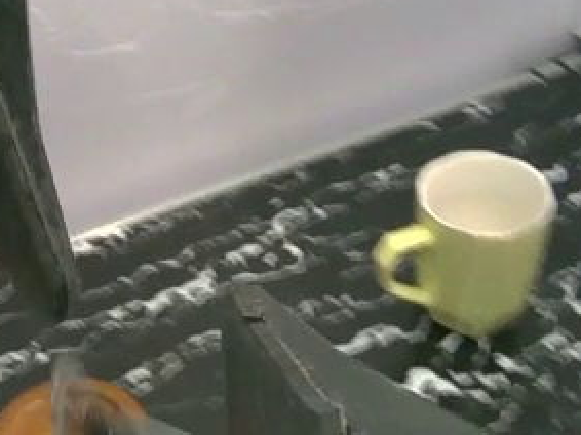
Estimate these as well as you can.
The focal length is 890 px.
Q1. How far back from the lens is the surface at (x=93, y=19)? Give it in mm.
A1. Along the camera's viewing axis, the surface at (x=93, y=19) is 703 mm out.

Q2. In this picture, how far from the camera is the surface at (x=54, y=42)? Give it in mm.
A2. Along the camera's viewing axis, the surface at (x=54, y=42) is 697 mm out.

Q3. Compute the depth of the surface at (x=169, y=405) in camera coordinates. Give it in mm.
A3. The camera is separated from the surface at (x=169, y=405) by 633 mm.

